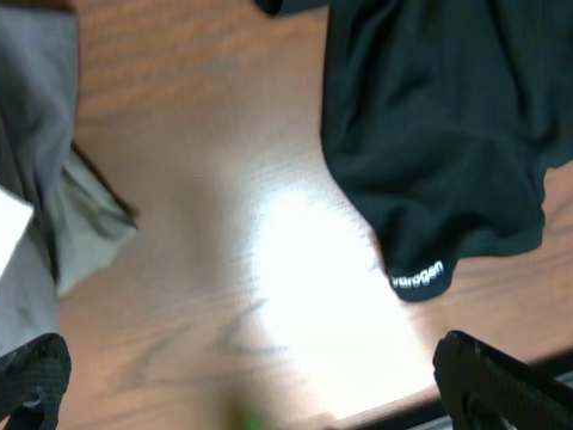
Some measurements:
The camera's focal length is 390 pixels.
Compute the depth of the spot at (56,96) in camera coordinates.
22.2 cm

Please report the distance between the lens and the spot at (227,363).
36.1 cm

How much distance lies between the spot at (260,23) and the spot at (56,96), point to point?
13.8 cm

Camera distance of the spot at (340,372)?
38.7 cm

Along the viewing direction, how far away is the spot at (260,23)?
25.6 cm

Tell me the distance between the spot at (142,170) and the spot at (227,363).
19.8 cm

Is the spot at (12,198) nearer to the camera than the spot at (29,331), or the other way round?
the spot at (12,198)

